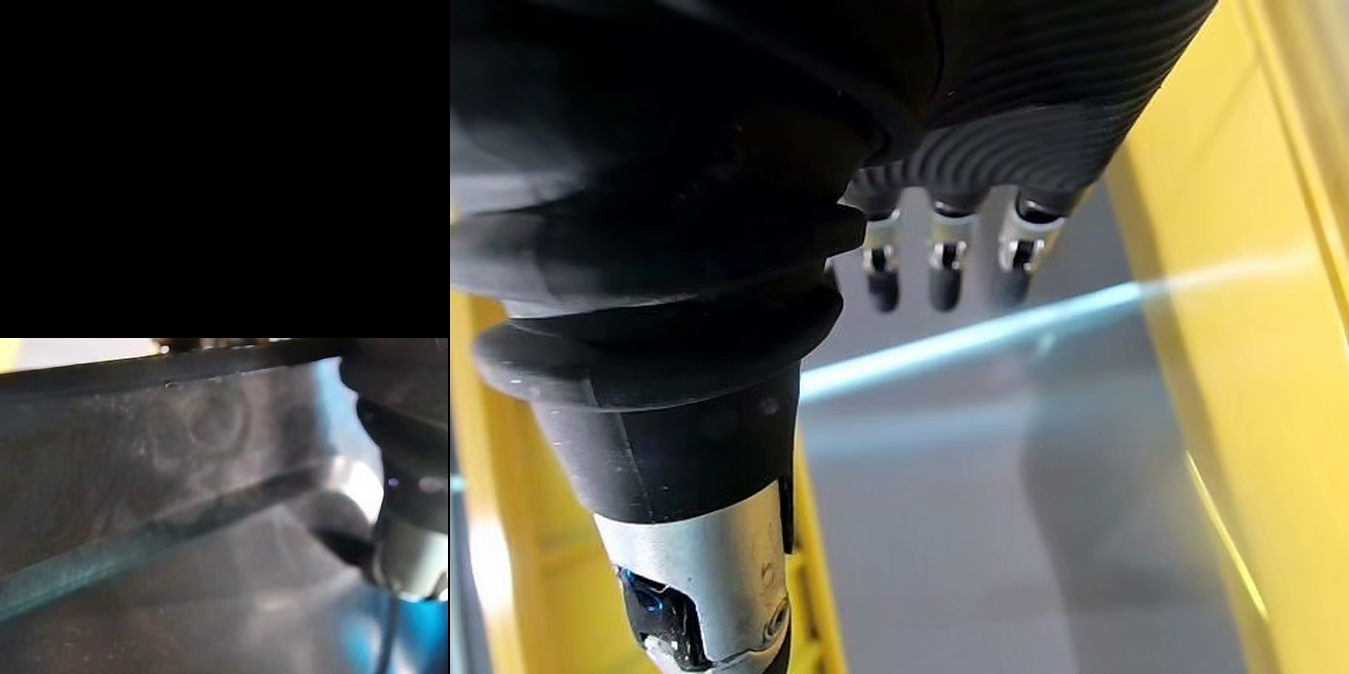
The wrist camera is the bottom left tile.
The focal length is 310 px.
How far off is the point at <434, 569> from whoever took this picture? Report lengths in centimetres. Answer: Approximately 6.9 centimetres
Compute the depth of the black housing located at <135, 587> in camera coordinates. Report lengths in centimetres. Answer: Approximately 8.9 centimetres
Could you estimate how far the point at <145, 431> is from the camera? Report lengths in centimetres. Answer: Approximately 7.9 centimetres
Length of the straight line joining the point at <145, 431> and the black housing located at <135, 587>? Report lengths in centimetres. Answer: Approximately 4.1 centimetres
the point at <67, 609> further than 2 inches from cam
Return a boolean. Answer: True
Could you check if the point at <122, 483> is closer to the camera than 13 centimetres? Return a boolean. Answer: True
